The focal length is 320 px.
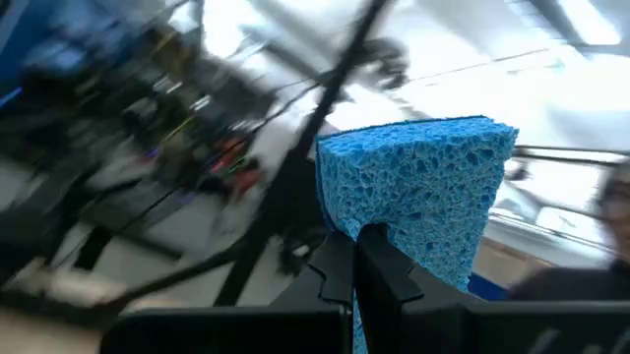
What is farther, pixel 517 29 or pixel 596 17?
pixel 517 29

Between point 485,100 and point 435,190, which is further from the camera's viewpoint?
point 485,100

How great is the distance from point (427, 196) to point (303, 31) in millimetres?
2659

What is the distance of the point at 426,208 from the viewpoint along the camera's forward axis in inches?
4.07

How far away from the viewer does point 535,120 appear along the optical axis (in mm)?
2749

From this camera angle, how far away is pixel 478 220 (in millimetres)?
113

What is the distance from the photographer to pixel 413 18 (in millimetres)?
2532

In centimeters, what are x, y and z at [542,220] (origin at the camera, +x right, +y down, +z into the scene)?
(244.1, 44.1, 341.8)

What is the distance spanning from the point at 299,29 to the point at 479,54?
1451mm

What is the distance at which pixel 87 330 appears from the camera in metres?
0.542

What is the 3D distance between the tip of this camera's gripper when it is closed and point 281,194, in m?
0.524

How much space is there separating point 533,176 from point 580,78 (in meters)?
1.128

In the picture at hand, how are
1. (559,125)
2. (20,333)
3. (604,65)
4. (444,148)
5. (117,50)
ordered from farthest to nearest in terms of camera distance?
(559,125) > (604,65) > (117,50) > (20,333) > (444,148)

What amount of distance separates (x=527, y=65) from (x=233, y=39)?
88.57 inches

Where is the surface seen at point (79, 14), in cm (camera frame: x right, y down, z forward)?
(-77.2, -53.8, 102.2)

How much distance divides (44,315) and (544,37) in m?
2.922

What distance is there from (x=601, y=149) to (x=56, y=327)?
3612mm

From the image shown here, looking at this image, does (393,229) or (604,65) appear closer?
(393,229)

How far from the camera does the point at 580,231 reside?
3316 mm

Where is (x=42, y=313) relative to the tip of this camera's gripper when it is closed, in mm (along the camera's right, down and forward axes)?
(-462, 200, 410)

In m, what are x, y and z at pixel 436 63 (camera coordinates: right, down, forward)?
(1.036, -1.017, 2.761)

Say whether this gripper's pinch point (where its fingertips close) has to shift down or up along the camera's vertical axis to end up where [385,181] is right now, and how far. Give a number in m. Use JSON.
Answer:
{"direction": "up", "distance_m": 0.019}

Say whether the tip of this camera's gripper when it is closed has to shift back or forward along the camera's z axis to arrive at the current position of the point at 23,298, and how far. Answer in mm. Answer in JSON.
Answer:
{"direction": "forward", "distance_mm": 419}

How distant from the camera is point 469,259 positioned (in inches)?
4.64

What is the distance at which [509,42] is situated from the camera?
2.344m

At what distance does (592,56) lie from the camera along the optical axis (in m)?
2.195

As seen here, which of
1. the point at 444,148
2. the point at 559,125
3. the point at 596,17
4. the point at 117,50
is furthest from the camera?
the point at 559,125
